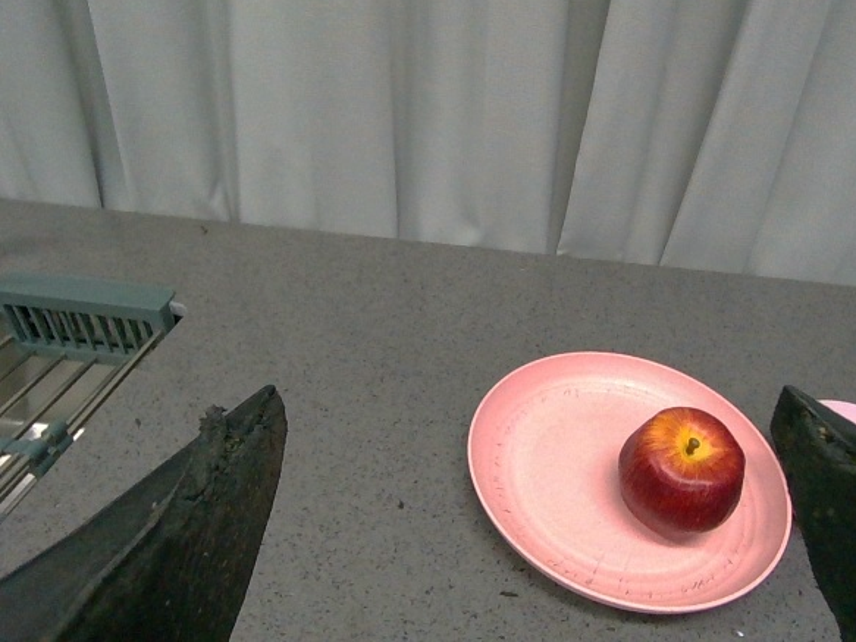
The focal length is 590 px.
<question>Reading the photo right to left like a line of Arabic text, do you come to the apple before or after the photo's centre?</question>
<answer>before</answer>
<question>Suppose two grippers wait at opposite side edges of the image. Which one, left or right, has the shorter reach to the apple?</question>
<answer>right</answer>
